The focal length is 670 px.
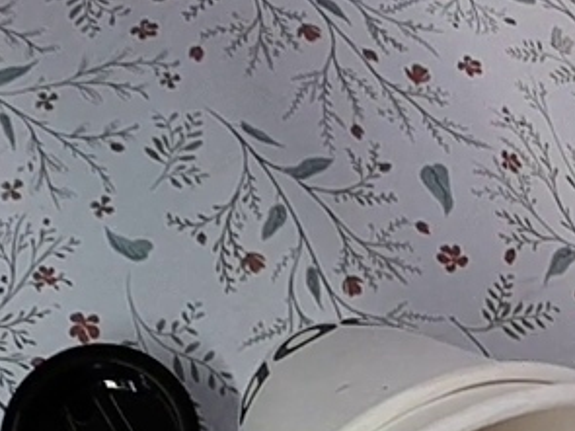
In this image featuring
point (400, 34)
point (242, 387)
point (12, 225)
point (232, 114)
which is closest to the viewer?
point (242, 387)

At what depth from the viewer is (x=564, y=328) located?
0.350 meters

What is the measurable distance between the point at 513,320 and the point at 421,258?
62mm

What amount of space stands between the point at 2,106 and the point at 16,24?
0.068 meters

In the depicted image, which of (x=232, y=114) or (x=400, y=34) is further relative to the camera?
(x=400, y=34)

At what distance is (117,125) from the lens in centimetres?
37.6

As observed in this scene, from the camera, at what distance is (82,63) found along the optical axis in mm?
394

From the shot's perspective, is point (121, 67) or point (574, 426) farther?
point (121, 67)

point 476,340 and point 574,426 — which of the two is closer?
point 574,426

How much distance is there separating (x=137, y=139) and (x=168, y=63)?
0.058 m

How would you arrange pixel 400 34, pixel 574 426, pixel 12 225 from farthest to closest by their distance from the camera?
pixel 400 34
pixel 12 225
pixel 574 426

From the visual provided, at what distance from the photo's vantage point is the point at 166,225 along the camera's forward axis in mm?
351

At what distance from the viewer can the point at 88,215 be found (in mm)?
349

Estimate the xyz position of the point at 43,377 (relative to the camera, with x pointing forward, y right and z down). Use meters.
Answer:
(0.276, -0.109, 0.071)

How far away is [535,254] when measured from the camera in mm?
369

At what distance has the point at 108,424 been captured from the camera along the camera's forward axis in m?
0.283

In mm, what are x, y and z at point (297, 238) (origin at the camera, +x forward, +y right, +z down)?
(356, 5, 13)

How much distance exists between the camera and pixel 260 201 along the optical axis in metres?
0.363

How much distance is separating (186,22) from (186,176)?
0.380 ft

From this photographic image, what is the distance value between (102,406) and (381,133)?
0.222m

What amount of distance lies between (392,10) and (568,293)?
0.219 m

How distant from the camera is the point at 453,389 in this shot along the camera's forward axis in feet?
0.306

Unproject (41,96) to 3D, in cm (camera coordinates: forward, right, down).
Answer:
(38.1, -14.7, -7.5)
